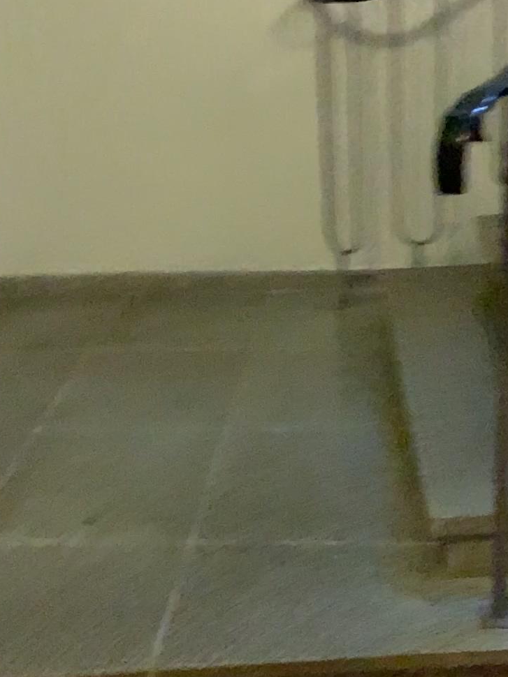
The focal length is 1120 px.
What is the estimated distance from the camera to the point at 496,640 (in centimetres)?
217

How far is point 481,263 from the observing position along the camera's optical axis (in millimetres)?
3915

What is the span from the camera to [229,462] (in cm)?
291

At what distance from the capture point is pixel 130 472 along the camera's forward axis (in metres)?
2.89

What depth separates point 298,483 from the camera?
2.78 meters

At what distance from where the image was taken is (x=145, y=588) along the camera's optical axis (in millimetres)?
2418

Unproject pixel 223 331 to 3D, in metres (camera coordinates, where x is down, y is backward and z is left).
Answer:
(-0.02, -3.75, 0.10)

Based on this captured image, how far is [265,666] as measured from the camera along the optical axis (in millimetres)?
2204

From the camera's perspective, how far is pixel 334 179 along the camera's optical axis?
399 cm

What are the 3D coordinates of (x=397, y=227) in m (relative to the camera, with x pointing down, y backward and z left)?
(-0.40, -4.02, -0.51)

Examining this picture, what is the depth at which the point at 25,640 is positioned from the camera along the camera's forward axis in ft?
7.52

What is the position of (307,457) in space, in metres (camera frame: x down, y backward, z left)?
(0.31, -2.90, -0.14)
